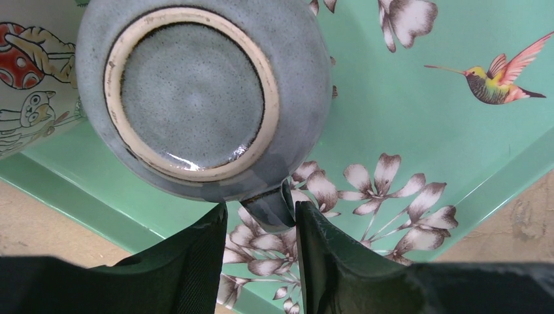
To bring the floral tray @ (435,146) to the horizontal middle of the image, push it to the left.
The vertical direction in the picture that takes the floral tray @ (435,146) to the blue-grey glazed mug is up.
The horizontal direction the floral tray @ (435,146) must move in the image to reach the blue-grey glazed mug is left.
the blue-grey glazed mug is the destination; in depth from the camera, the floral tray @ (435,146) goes closer
